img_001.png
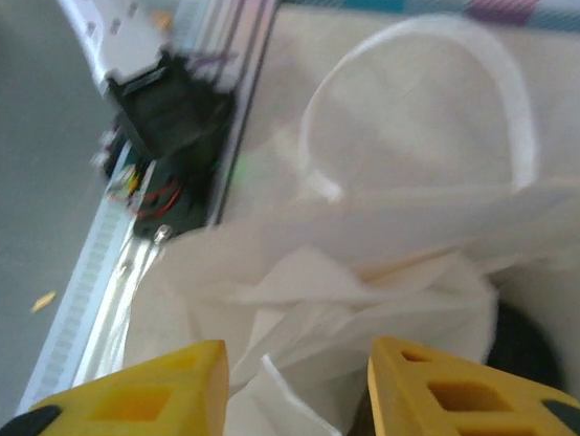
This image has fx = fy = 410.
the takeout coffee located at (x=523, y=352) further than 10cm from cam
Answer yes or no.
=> yes
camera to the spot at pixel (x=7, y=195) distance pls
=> roughly 45.4cm
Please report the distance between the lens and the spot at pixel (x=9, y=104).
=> roughly 50.2cm
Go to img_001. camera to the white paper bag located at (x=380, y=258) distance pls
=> roughly 17.7cm
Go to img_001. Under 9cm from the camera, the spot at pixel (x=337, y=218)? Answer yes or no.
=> no
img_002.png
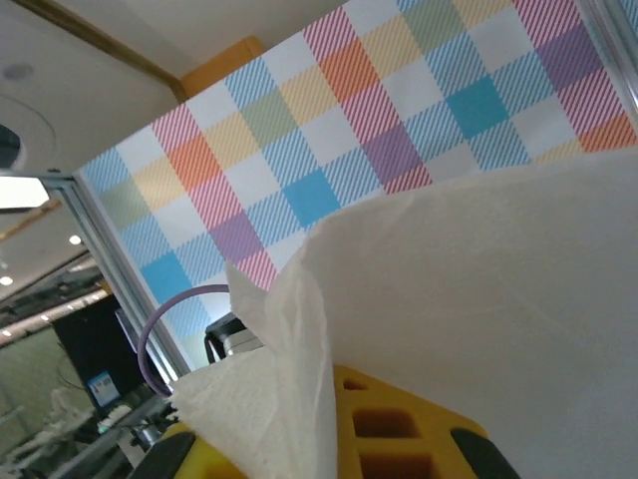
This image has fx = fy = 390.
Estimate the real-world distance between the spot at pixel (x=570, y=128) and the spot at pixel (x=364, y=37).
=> roughly 40.5cm
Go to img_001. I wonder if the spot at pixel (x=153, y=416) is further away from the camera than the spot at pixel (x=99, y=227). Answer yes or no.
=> no
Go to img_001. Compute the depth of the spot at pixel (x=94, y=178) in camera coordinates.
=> roughly 45.9cm
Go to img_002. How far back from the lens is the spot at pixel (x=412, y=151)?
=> roughly 72.7cm
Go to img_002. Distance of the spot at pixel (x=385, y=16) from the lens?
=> roughly 70.5cm
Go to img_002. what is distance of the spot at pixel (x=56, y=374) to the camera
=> roughly 331.9cm
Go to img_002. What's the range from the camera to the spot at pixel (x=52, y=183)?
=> roughly 74.6cm
